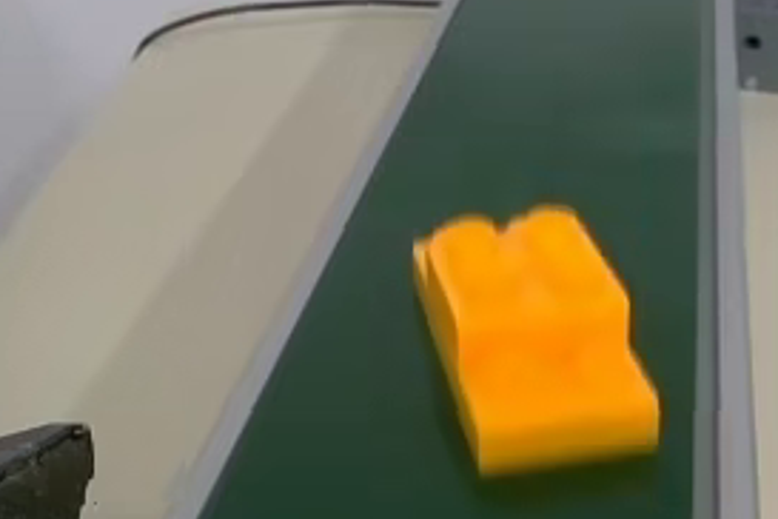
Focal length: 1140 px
Input: Does the block stretch wider than 3 inches?
a. Yes
b. No
Output: b
